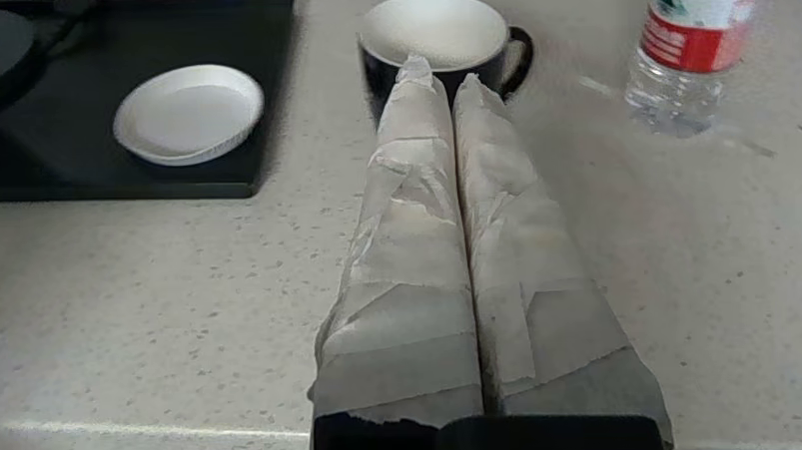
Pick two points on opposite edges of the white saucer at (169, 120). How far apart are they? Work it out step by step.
Real span: about 10.5 cm
Edge pixels: (114, 134), (263, 97)
Span in the image = sqrt((263 - 114)^2 + (134 - 97)^2) = 154 px
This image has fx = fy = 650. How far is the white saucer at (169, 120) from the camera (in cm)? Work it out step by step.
Distance = focal length * real span / span in the image = 650 * 10.5 / 154 = 44.3 cm
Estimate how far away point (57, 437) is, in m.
0.31
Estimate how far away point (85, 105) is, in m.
0.48
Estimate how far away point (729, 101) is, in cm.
47.8
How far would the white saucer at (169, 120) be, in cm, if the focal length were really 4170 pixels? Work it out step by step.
Distance = focal length * real span / span in the image = 4170 * 10.5 / 154 = 284.3 cm
